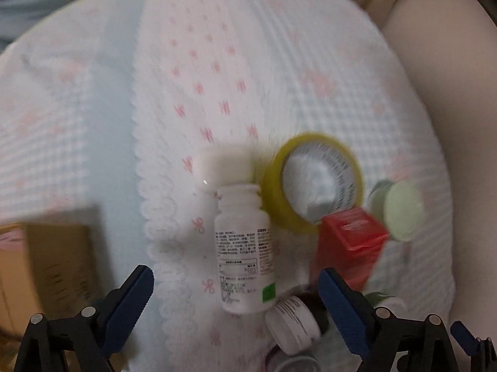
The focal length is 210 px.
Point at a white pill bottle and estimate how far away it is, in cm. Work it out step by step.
Location: (241, 225)
Endpoints: (239, 184), (249, 313)
Span in the image = √((249 − 239)² + (313 − 184)²) = 129 px
Real span ≈ 10.1 cm
Distance = focal length × real span ÷ span in the image = 210 × 10.1 ÷ 129 = 16.4 cm
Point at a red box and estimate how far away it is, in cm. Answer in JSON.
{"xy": [352, 237], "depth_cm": 12.7}
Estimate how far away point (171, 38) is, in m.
0.189
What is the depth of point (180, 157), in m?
0.181
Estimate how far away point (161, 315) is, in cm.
16.8
